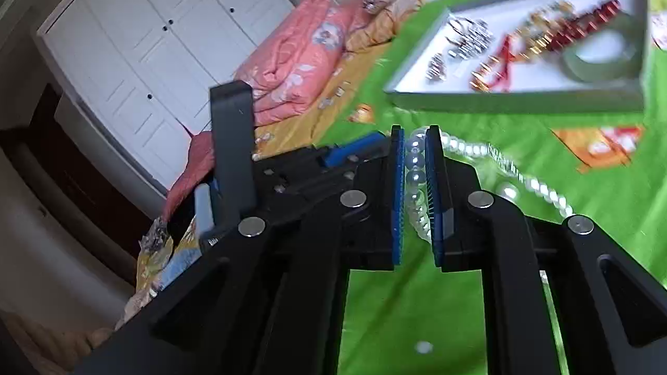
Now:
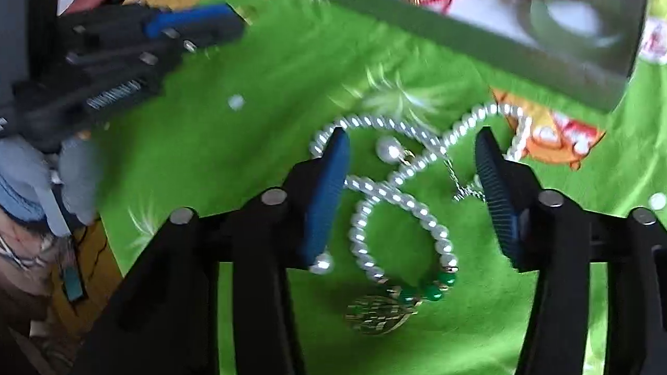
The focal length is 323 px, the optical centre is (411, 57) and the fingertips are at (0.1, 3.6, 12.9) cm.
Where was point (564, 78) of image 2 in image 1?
[603, 100]
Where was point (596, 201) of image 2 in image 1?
[648, 181]
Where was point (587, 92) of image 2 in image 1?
[623, 102]
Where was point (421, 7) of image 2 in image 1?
[489, 92]
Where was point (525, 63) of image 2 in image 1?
[573, 103]
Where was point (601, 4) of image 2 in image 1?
[618, 25]
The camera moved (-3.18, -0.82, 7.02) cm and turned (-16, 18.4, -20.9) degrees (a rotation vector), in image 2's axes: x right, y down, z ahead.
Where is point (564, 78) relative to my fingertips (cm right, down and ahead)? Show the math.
In image 1: (603, 100)
Lens distortion: too large to triangulate
Depth by eye ≈ 17.0 cm
Right of the camera ≈ 8.8 cm
Down from the camera ≈ 1.2 cm
From the fingertips = (right, down, depth) - fingertips = (8.8, 1.2, 17.0) - (0.1, 3.6, 12.9) = (8.7, -2.4, 4.1) cm
Would closing now pinch that exact spot? no
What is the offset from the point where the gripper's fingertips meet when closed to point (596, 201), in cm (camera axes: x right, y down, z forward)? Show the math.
In image 1: (648, 181)
Lens distortion: too large to triangulate
Depth by eye ≈ 13.2 cm
Right of the camera ≈ 9.4 cm
Down from the camera ≈ 7.3 cm
From the fingertips = (right, down, depth) - fingertips = (9.4, 7.3, 13.2) - (0.1, 3.6, 12.9) = (9.3, 3.7, 0.3) cm
Would closing now pinch that exact spot? no
